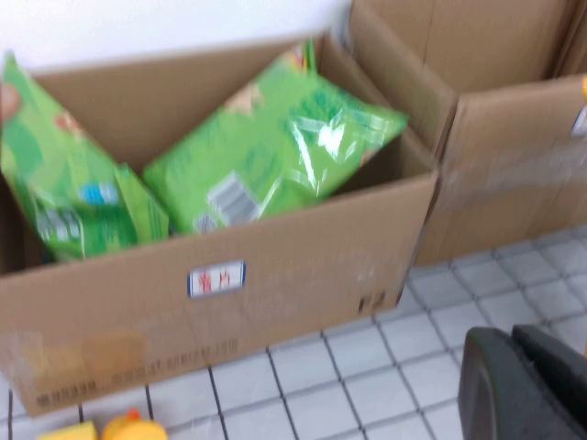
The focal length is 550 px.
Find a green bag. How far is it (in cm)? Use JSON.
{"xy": [88, 206], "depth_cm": 33.8}
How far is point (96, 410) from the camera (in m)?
0.410
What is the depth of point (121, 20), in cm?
44.9
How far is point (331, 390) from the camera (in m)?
0.433
